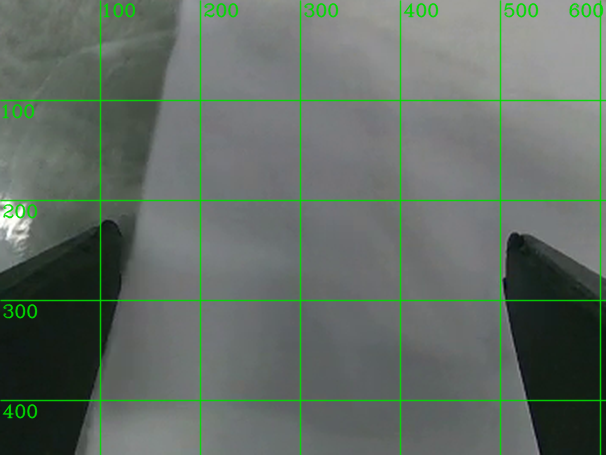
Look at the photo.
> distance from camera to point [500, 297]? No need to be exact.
Its depth is about 20 centimetres.
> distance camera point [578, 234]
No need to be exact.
I'd estimate 19 centimetres.
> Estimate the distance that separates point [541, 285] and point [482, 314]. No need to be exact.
Just about 8 centimetres.
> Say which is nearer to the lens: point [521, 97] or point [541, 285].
Point [541, 285] sits closer.
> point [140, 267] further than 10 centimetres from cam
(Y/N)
Y
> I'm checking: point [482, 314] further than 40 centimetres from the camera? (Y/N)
N
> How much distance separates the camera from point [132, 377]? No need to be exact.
That's 18 centimetres.
